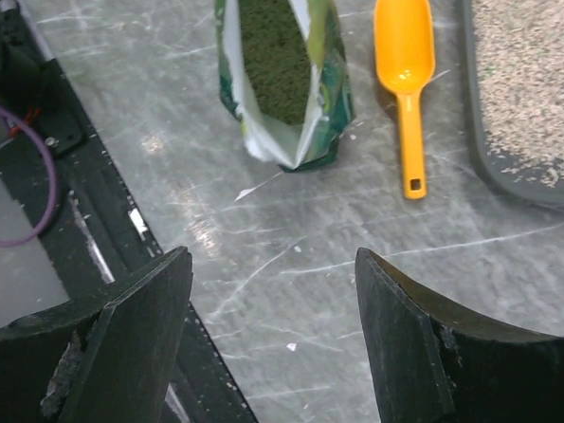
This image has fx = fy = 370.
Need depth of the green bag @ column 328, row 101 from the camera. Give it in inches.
8.9 in
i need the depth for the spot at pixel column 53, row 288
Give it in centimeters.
42.9 cm
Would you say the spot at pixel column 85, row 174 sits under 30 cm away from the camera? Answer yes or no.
no
